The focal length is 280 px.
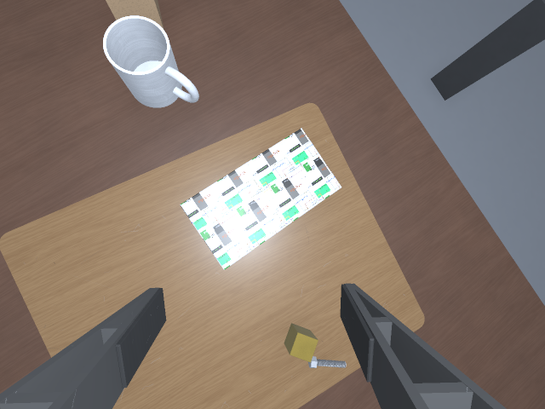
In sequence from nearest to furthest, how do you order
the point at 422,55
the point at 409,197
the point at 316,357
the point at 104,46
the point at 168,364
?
the point at 104,46 → the point at 168,364 → the point at 316,357 → the point at 409,197 → the point at 422,55

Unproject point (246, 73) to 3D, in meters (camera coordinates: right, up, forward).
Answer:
(-0.037, 0.185, 0.391)

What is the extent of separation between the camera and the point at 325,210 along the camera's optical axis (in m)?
0.388

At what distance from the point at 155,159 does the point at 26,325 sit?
0.241 metres

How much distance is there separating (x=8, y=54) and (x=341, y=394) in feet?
2.000

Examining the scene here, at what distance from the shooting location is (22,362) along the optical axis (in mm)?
315

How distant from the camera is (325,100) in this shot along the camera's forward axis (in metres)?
0.406

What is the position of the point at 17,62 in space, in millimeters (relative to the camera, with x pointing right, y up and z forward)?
(-320, 178, 346)

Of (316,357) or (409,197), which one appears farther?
(409,197)

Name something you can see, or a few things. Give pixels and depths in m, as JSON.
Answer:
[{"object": "mug", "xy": [145, 54], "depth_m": 0.353}, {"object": "block", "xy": [301, 342], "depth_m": 0.329}, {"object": "box", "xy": [261, 198], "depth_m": 0.347}, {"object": "bolt", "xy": [326, 363], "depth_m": 0.358}]

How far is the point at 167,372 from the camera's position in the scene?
1.104ft

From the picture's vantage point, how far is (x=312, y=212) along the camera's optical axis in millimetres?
385

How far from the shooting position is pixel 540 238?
1.517 metres

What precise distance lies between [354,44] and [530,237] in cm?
173.2

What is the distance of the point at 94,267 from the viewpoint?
1.102 ft

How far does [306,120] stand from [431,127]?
138.0cm

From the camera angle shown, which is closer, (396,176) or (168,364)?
(168,364)

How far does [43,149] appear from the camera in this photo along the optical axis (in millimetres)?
341
